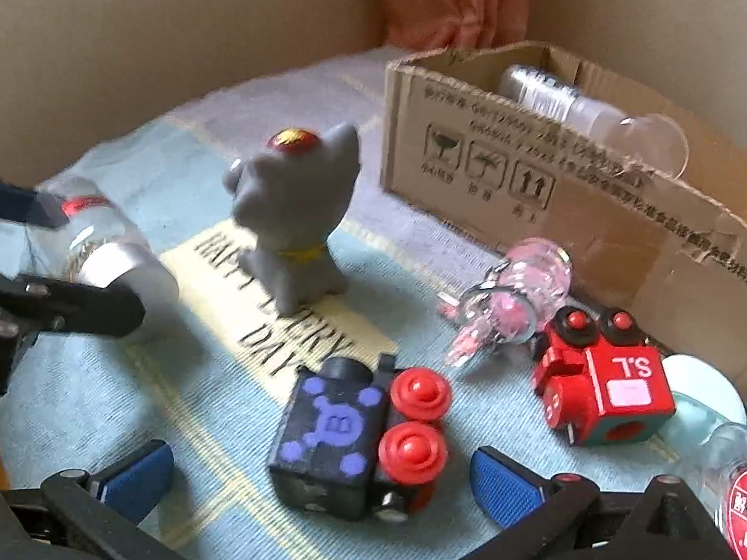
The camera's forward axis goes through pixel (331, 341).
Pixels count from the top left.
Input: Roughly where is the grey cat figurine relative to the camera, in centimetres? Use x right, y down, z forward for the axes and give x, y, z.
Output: -1.1, -5.1, 15.7
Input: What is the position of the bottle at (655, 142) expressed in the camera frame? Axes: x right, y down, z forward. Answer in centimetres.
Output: 24.7, -14.7, 25.1
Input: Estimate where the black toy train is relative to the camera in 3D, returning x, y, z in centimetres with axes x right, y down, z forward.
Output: 1.1, 2.9, 12.6
